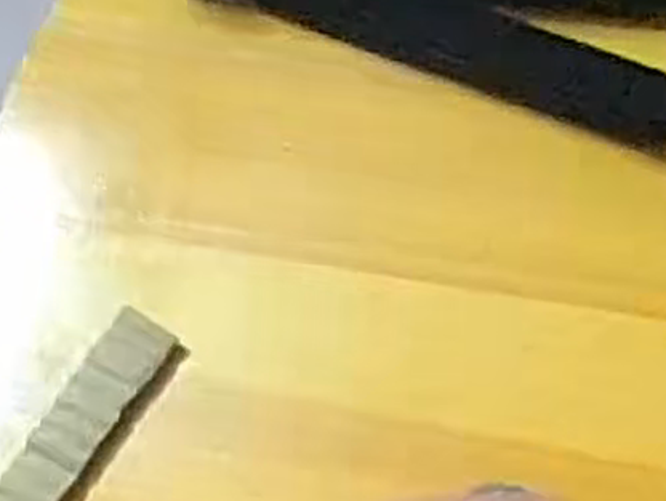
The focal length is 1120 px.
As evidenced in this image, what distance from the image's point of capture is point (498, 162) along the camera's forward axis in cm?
37.4

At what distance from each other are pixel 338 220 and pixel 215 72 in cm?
7.8

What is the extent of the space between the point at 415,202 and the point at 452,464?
93 millimetres

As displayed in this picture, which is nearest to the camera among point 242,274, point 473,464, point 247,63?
point 473,464

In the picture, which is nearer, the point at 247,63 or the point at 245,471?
the point at 245,471

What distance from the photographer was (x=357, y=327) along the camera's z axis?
0.35 metres

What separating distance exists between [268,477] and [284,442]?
0.46 inches

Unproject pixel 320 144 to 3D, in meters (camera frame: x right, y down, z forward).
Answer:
(-0.004, -0.036, 0.390)

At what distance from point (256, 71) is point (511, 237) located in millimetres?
115

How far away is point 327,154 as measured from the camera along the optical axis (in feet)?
1.27

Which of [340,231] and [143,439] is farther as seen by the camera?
[340,231]

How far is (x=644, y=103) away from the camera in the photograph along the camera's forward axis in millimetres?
365

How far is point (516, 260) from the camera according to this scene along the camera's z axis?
0.36m

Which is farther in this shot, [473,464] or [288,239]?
[288,239]

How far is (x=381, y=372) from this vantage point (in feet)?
1.13

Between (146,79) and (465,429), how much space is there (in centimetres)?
17.4

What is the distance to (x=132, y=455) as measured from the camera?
0.33 m

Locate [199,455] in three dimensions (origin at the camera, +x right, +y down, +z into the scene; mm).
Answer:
(-40, 61, 334)

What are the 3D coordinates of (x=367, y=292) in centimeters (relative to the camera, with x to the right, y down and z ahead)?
(1.1, 1.3, 35.9)

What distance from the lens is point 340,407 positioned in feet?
1.11

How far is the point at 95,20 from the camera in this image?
42.5 centimetres

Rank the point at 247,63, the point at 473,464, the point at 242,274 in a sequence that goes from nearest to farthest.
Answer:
the point at 473,464
the point at 242,274
the point at 247,63
